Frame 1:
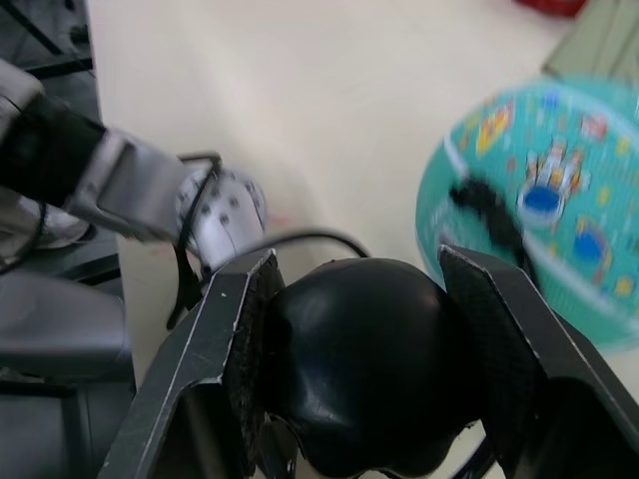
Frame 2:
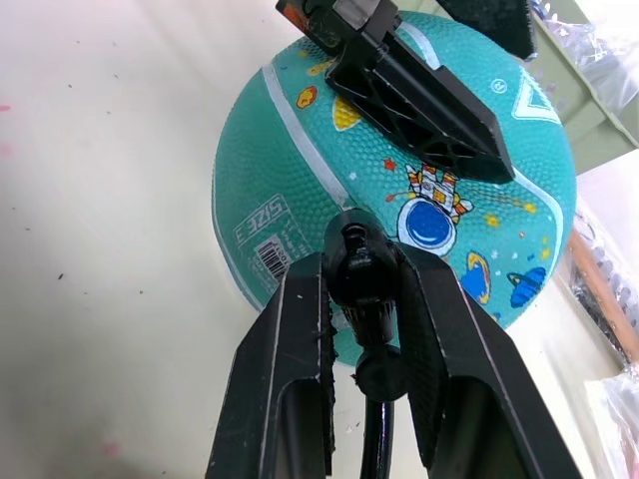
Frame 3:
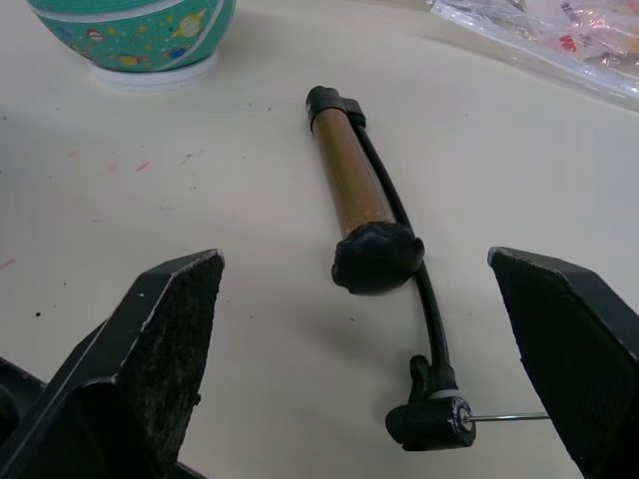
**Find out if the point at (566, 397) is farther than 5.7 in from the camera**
no

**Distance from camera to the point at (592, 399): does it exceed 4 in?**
no

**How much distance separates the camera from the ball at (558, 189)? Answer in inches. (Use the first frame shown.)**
7.8

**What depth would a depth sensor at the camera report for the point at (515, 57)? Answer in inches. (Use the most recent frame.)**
16.3

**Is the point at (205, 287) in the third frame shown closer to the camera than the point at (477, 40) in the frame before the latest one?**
yes

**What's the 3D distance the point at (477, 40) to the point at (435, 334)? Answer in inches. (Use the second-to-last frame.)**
5.7

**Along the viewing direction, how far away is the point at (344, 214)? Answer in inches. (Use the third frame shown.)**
8.2

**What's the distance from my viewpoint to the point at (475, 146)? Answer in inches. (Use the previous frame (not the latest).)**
5.1

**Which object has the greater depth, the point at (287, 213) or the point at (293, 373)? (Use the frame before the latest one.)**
point at (287, 213)

